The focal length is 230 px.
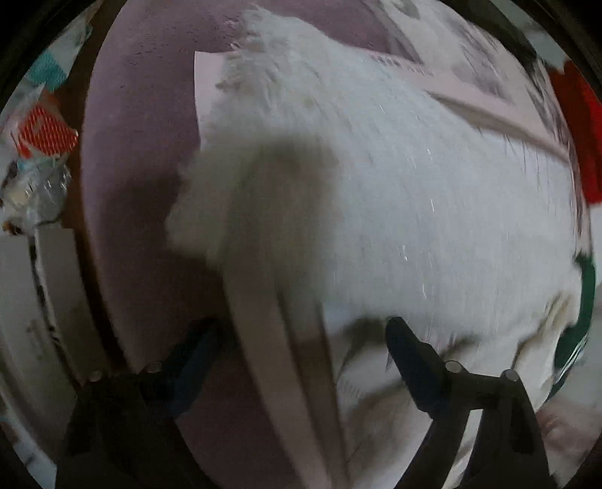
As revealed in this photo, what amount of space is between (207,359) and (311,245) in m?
0.065

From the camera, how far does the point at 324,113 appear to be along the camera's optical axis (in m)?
0.090

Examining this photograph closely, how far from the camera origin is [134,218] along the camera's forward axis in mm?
80

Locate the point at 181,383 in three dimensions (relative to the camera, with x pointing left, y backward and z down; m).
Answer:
(0.040, -0.060, 0.042)

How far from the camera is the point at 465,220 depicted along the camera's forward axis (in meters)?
0.113

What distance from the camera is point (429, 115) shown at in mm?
101

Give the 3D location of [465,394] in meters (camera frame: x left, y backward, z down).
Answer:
(-0.052, -0.049, 0.044)

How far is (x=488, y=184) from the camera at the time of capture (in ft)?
0.382

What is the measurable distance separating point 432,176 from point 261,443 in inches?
7.10

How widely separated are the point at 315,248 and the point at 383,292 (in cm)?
4.0

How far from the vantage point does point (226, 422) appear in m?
0.097

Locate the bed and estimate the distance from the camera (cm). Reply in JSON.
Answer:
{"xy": [131, 187], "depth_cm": 7.8}

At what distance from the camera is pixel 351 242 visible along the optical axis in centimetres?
9.9

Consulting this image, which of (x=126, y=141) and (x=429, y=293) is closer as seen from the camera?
(x=126, y=141)

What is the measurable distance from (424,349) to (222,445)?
0.125 metres

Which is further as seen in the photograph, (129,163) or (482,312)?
(482,312)

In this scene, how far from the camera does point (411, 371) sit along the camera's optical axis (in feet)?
0.242
